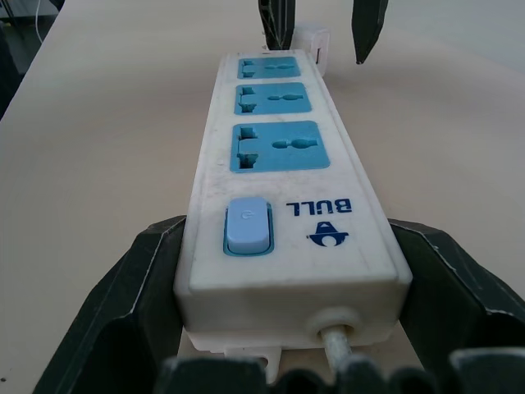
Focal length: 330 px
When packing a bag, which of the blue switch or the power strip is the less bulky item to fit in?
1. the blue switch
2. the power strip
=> 1
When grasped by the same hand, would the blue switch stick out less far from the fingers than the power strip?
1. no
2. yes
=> 2
